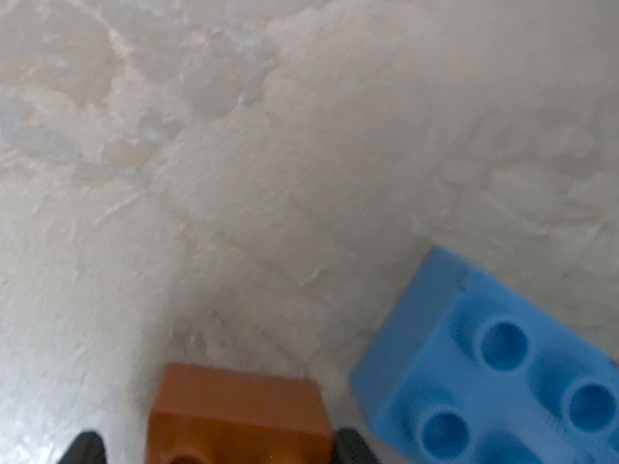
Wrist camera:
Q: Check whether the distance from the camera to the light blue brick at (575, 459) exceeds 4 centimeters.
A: Yes.
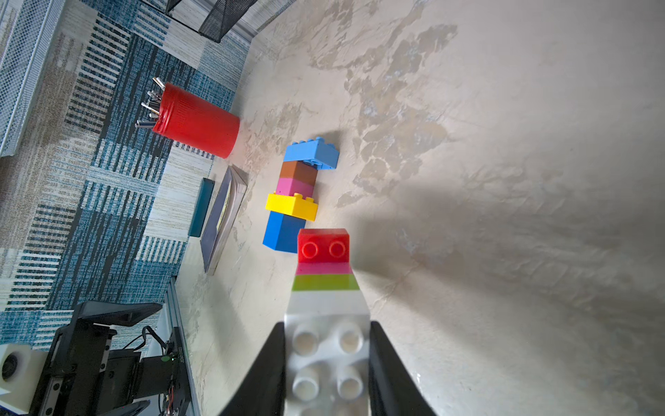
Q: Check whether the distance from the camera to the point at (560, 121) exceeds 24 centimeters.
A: No.
